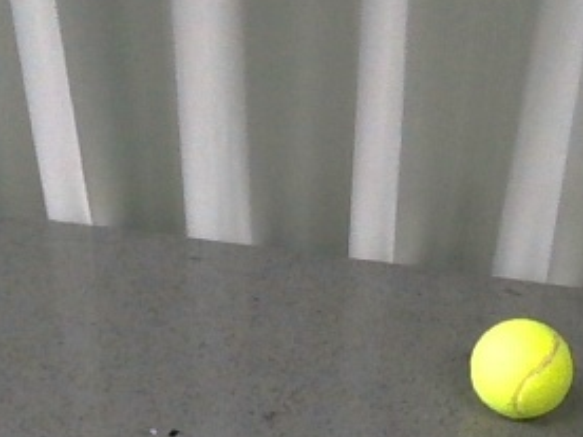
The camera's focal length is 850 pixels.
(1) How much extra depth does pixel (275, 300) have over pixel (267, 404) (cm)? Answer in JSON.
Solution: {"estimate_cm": 13.7}
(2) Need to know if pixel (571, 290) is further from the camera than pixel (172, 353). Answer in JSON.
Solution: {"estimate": true}
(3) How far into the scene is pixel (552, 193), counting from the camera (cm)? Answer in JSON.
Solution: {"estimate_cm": 69.2}
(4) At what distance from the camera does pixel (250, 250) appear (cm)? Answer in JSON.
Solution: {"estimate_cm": 77.6}
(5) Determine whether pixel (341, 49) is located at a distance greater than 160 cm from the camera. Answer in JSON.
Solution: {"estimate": false}
